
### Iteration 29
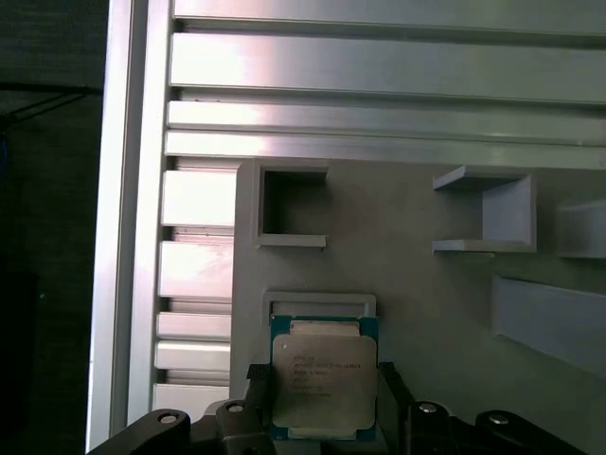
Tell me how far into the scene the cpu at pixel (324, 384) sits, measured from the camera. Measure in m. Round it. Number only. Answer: 0.15
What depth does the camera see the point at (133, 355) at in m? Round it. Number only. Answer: 0.21
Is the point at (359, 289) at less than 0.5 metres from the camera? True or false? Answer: True
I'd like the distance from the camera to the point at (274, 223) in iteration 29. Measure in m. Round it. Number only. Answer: 0.19

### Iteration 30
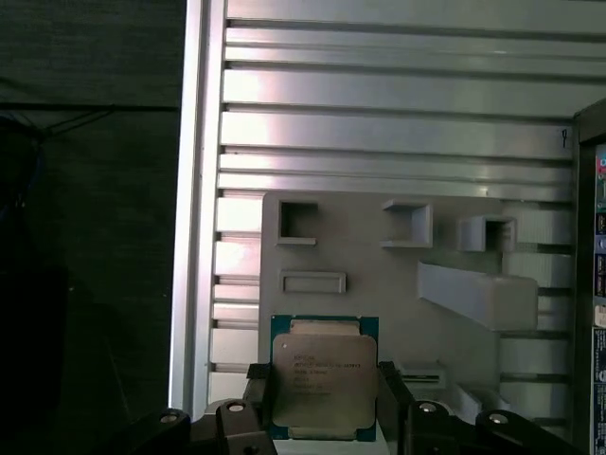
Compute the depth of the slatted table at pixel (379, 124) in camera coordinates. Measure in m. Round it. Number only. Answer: 0.35
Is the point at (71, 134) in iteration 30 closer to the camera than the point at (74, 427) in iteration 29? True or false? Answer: False
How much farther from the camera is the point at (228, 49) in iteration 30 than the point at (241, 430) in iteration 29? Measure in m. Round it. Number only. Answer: 0.25
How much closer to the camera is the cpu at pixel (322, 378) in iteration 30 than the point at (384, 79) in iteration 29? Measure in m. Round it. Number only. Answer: 0.06
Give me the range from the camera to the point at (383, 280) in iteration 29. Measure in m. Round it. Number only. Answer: 0.20
